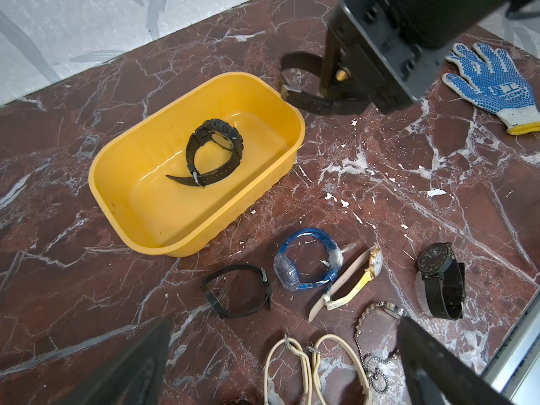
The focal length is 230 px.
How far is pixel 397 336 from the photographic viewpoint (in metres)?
0.092

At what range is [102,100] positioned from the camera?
411 millimetres

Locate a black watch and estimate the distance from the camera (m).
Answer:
(440, 280), 0.236 m

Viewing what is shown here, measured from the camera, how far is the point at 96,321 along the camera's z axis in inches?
10.54

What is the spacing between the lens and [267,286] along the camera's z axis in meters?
0.251

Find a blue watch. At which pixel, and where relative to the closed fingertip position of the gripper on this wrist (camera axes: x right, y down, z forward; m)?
(307, 259), offset (0.042, 0.017, 0.188)

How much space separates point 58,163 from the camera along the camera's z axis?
360 mm

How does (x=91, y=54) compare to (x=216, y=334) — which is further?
(x=91, y=54)

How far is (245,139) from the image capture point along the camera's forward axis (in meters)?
0.358

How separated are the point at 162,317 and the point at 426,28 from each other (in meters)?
0.326

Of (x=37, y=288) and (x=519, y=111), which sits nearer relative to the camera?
(x=37, y=288)

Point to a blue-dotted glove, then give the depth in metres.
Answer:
(494, 88), 0.377 metres

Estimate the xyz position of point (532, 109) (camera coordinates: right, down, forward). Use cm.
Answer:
(43.7, -14.5, 34.6)

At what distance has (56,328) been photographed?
0.877ft

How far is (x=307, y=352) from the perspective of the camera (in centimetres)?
24.2

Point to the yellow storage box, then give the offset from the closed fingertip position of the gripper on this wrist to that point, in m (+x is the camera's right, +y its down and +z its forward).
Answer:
(120, 147), offset (-0.190, -0.114, 0.198)

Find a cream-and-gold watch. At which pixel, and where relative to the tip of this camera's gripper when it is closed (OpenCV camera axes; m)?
(358, 280), offset (0.101, 0.039, 0.173)

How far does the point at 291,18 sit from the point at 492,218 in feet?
1.697

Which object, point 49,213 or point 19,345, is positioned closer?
point 19,345

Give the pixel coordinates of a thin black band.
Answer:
(239, 294)

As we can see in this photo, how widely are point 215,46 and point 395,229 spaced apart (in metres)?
0.460

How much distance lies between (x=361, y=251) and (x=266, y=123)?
23.1cm

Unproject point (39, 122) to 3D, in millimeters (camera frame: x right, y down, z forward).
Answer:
(-375, -123, 396)
